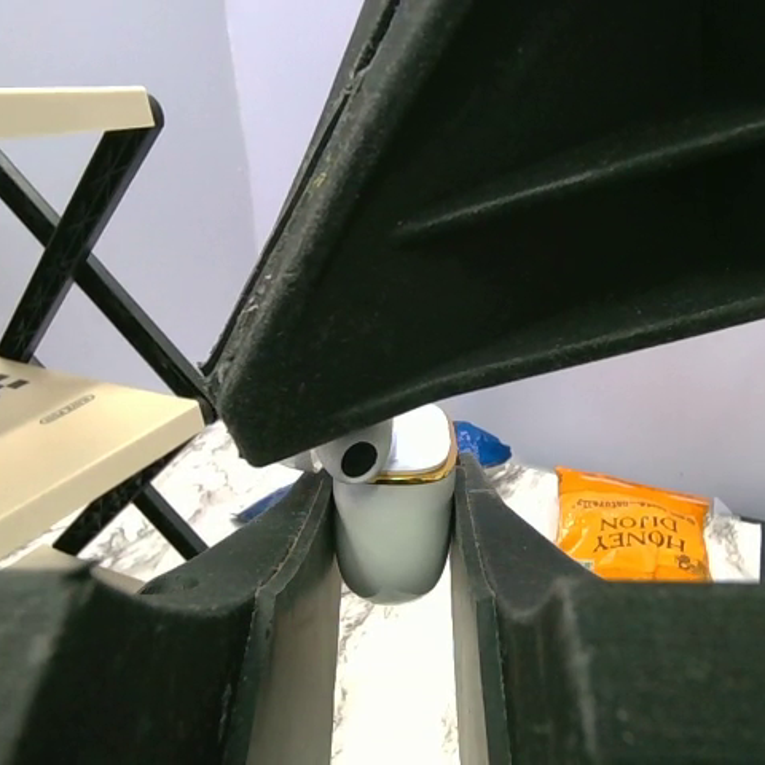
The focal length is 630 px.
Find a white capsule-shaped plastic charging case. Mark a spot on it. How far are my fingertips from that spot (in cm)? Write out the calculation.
Where the fingertips would meet: pixel (399, 469), depth ≈ 14.9 cm
White capsule-shaped plastic charging case: pixel (392, 517), depth ≈ 10.7 cm
Ahead = object depth − fingertip depth = 10.7 − 14.9 = -4.2 cm
Right of the fingertips ≈ 0.1 cm
Down from the fingertips ≈ 0.3 cm
Straight-line distance = √(ahead² + right² + down²) = √((-4.2)² + 0.1² + 0.3²) = 4.2 cm
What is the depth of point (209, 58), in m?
0.768
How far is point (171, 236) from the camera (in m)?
0.775
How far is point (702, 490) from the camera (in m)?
0.751
